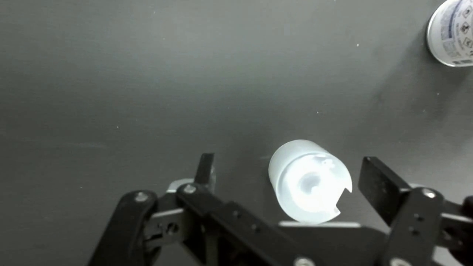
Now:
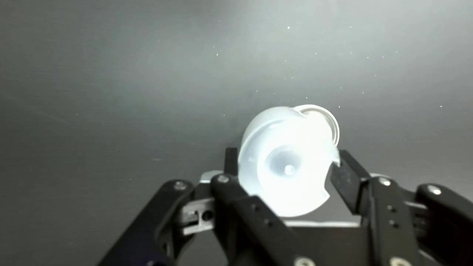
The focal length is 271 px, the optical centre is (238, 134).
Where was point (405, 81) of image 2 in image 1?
out of view
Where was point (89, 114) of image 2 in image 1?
[138, 119]
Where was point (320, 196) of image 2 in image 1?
moved
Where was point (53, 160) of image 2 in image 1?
[110, 207]
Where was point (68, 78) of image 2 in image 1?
[83, 72]
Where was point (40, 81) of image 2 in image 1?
[43, 92]
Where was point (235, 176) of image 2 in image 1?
on the gripper
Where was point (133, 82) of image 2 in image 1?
[189, 41]
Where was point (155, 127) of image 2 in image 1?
[248, 105]
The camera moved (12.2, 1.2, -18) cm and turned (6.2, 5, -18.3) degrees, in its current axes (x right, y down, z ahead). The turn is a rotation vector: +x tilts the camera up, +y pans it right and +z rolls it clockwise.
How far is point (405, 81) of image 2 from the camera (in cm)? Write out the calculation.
Same point in image 1: out of view, so can't triangulate
Depth by eye: about 45.1 cm
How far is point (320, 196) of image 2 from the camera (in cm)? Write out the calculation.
Same point in image 1: it moved, so can't triangulate
Depth by eye: about 16.4 cm
